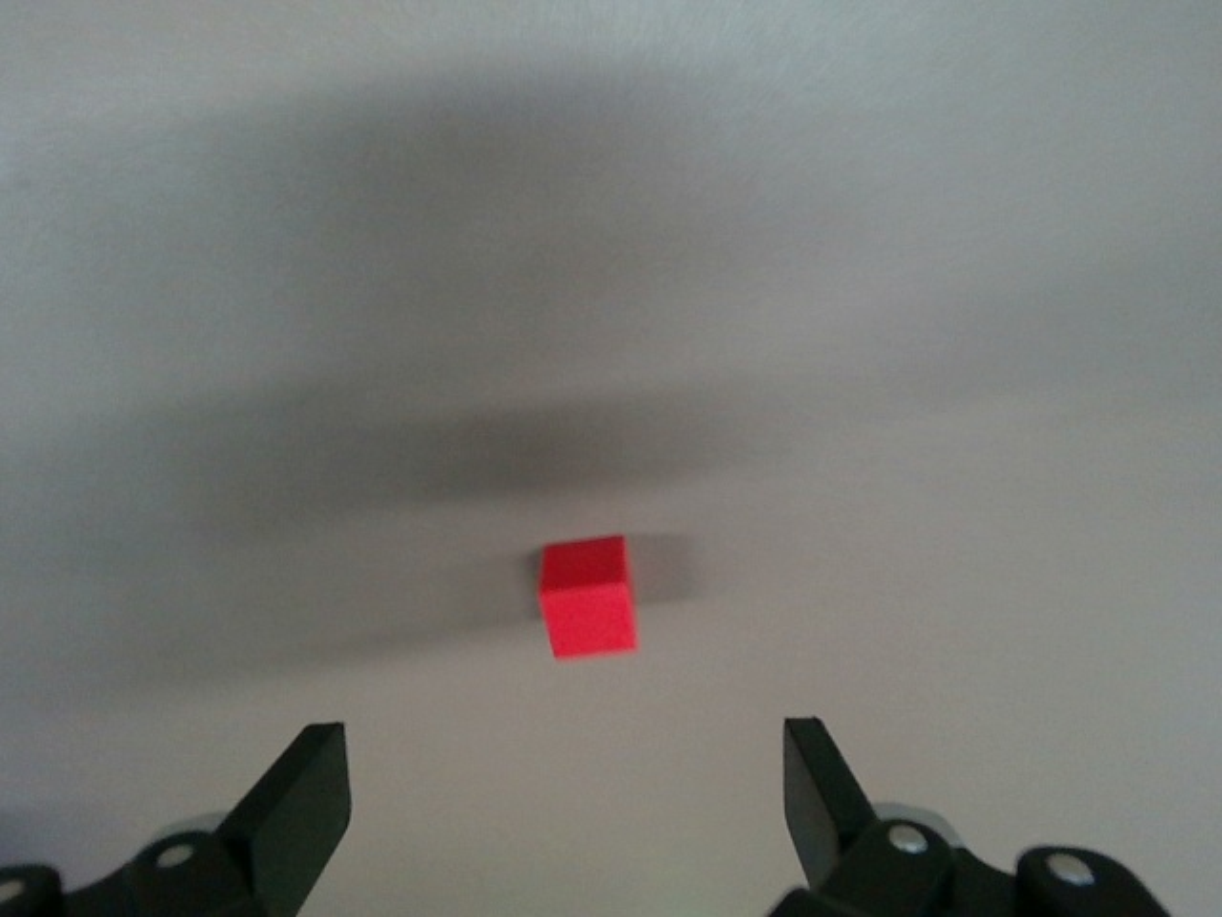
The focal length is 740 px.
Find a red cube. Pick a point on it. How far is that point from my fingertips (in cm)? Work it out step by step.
Where the fingertips would meet: pixel (567, 730), depth ≈ 16.4 cm
Red cube: pixel (583, 581), depth ≈ 29.9 cm
Ahead = object depth − fingertip depth = 29.9 − 16.4 = 13.5 cm
Right of the fingertips ≈ -0.2 cm
Down from the fingertips ≈ -1.1 cm
Straight-line distance = √(ahead² + right² + down²) = √(13.5² + (-0.2)² + (-1.1)²) = 13.5 cm
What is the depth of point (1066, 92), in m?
0.24
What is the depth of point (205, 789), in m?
0.39
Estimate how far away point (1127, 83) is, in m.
0.24
